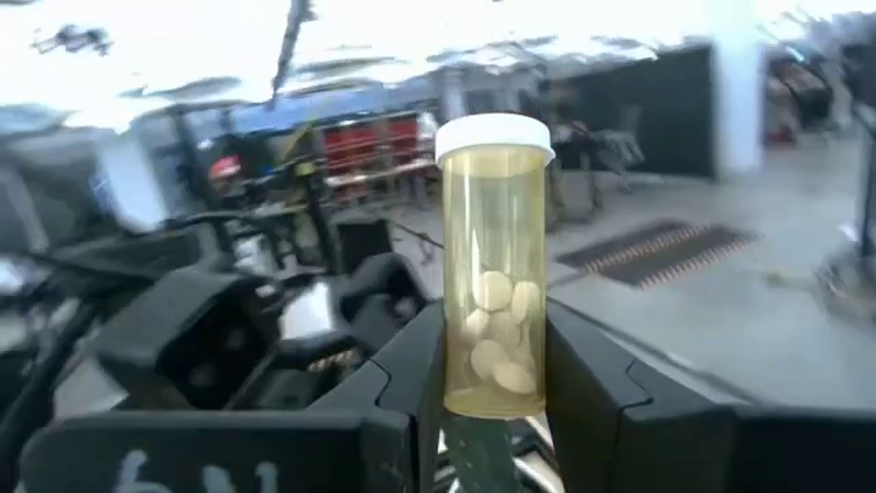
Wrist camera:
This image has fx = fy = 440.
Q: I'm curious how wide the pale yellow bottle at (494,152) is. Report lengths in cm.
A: 2.2 cm
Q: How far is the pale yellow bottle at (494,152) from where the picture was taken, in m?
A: 0.093 m
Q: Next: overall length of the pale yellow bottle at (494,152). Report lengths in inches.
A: 2.5 in
